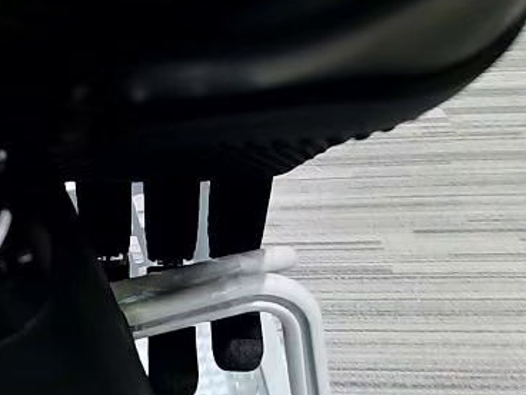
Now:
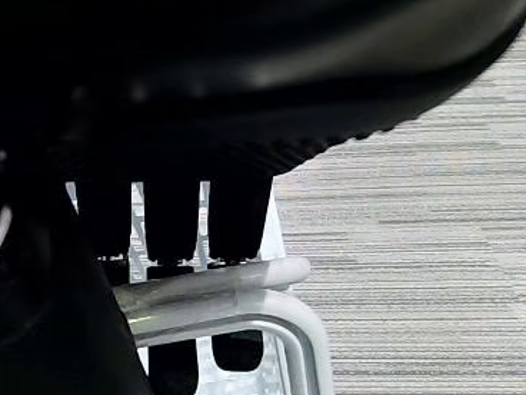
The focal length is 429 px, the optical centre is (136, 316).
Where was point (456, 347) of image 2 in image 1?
[497, 360]
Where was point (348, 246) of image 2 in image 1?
[381, 255]
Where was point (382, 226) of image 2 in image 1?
[417, 235]
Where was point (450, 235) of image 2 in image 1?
[488, 245]
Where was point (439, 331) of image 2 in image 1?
[479, 343]
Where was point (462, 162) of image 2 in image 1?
[498, 171]
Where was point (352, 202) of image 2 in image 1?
[385, 210]
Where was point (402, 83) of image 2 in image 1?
on the gripper
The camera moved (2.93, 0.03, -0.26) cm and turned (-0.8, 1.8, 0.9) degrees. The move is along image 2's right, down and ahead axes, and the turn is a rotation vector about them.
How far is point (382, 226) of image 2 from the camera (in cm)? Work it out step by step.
Match in image 1: (417, 235)
Lens distortion: small
With the camera's turn undone = (417, 235) rotated by (0.8, -1.8, -0.9) degrees = (398, 226)
Disparity in x = 398 - 382 = 16 px
Pixels from centre = 398 - 136 = 262 px
Depth = (focal length * move right - pixels from centre * move ahead) / disparity = (429 * 2.93 - 262 * (-0.26)) / 16 = (1256.97 - (-68.12)) / 16 = 1325.09 / 16 = 82.8 cm
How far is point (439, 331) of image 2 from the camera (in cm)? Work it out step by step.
Match in image 1: (479, 343)
Lens distortion: small
With the camera's turn undone = (479, 343) rotated by (0.8, -1.8, -0.9) degrees = (458, 331)
Disparity in x = 458 - 439 = 19 px
Pixels from centre = 458 - 136 = 322 px
Depth = (focal length * move right - pixels from centre * move ahead) / disparity = (429 * 2.93 - 322 * (-0.26)) / 19 = (1256.97 - (-83.72)) / 19 = 1340.69 / 19 = 70.6 cm
